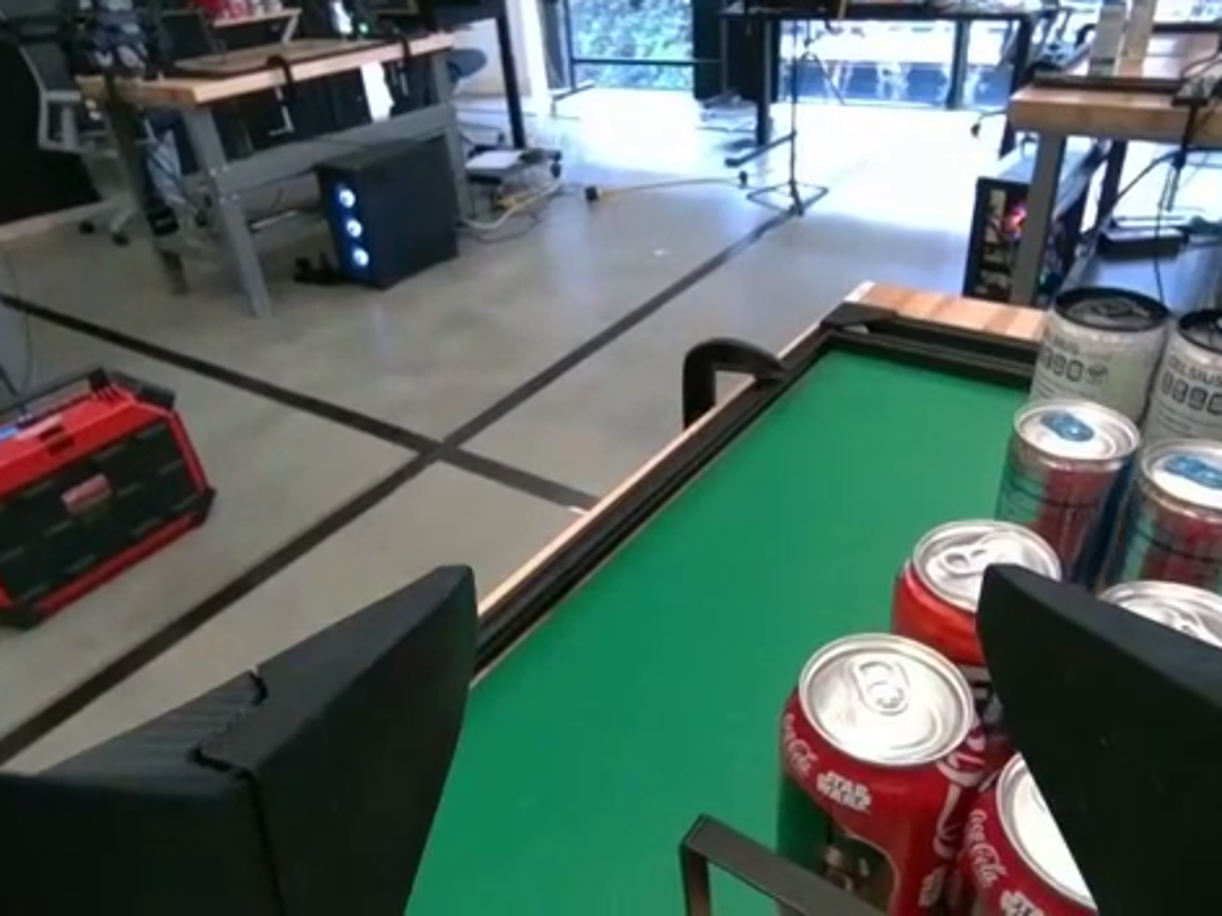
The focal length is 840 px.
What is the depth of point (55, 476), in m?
1.870
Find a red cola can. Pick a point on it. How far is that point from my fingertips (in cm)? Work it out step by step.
Where the fingertips would meet: pixel (727, 604), depth ≈ 11.0 cm
Red cola can: pixel (880, 733), depth ≈ 26.1 cm
Forward = object depth − fingertip depth = 26.1 − 11.0 = 15.1 cm
Right of the fingertips ≈ 6.2 cm
Down from the fingertips ≈ 6.7 cm
Total distance = √(forward² + right² + down²) = √(15.1² + 6.2² + 6.7²) = 17.6 cm
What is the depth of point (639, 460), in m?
2.353
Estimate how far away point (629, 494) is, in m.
0.655
